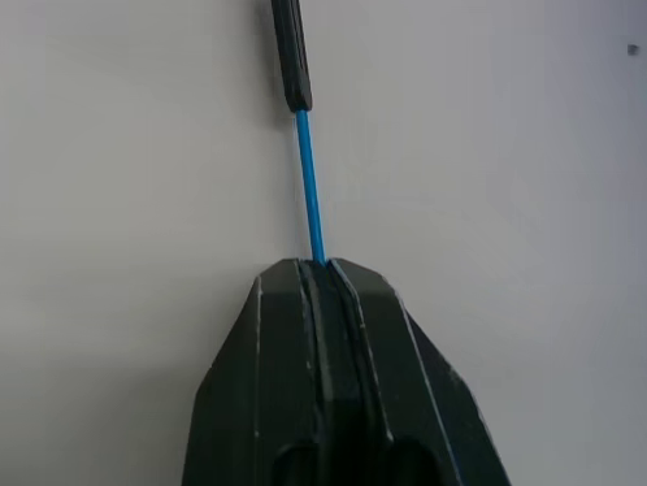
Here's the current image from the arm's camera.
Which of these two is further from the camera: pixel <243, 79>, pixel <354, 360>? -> Pixel <243, 79>, it's more distant.
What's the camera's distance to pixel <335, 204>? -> About 106 mm from the camera.
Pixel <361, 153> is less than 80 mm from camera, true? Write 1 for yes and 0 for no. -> 0
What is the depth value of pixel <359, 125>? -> About 109 mm.
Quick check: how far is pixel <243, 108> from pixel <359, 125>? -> It comes to 25 mm.
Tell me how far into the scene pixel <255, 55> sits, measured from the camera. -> Roughly 109 mm.
